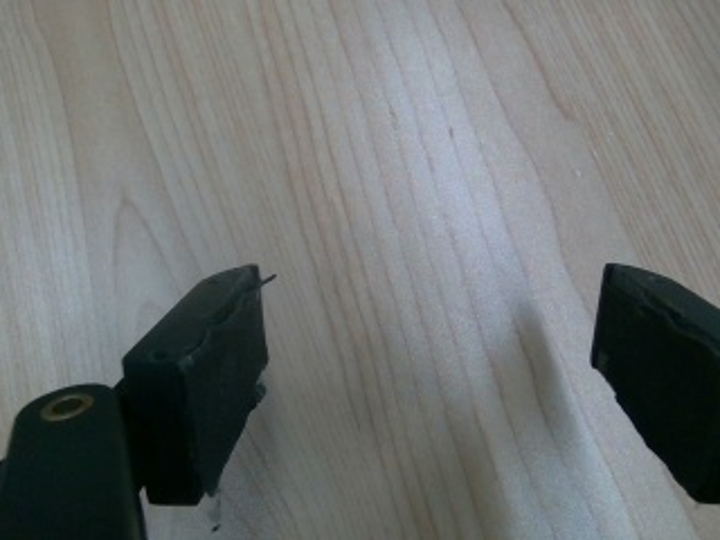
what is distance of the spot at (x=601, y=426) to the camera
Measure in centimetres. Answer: 12.2 centimetres.
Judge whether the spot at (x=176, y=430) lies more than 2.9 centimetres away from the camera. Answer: Yes.
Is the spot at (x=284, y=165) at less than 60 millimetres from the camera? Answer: No.
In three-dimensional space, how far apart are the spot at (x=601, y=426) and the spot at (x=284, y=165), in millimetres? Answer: 111 millimetres.
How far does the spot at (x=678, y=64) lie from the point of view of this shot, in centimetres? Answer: 13.9 centimetres.
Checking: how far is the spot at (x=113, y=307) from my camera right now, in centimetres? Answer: 13.5 centimetres.
